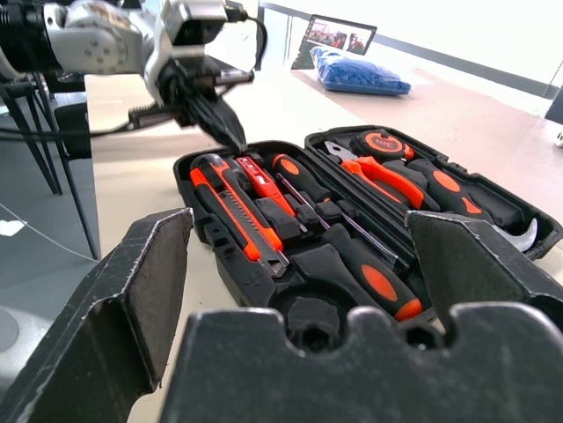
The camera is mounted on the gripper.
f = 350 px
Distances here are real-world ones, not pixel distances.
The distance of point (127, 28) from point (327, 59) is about 17 inches.
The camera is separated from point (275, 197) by 12 inches.
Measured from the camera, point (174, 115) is 13 inches away.
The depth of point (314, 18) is 42 inches.
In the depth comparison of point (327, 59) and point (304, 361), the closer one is point (304, 361).
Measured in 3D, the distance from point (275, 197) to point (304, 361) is 10 inches.
